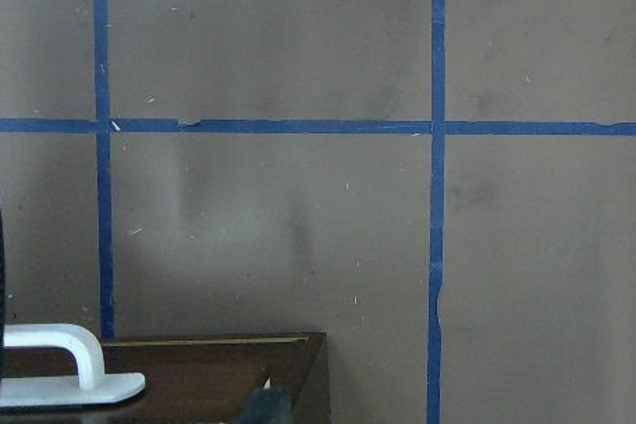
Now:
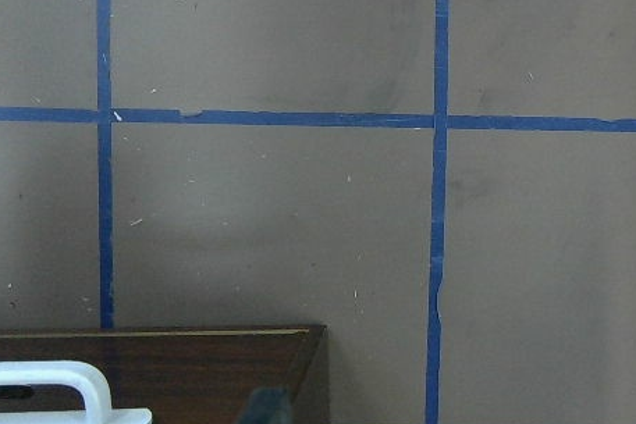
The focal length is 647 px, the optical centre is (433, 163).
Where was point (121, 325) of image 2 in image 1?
[122, 335]
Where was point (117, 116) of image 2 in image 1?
[115, 126]
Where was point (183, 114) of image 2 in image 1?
[181, 123]
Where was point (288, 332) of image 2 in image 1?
[289, 340]
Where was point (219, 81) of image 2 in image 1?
[216, 90]
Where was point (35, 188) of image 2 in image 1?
[34, 199]
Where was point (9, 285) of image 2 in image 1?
[9, 296]
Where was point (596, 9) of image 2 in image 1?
[592, 13]
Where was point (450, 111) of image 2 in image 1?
[447, 117]
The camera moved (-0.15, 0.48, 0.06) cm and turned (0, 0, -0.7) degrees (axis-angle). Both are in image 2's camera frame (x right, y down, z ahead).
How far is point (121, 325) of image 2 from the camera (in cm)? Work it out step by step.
Match in image 1: (122, 335)
Lens distortion: small
Without the rotation = (122, 335) rotated by (0, 0, 0.7) degrees = (120, 331)
Disparity in y = 331 - 325 = 6 px, too small to triangulate
Estimated depth: about 48.2 cm
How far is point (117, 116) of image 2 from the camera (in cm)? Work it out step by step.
Match in image 1: (115, 126)
Lens distortion: small
Without the rotation = (115, 126) rotated by (0, 0, 0.7) degrees = (115, 122)
Disparity in y = 122 - 116 = 6 px, too small to triangulate
Estimated depth: about 46.9 cm
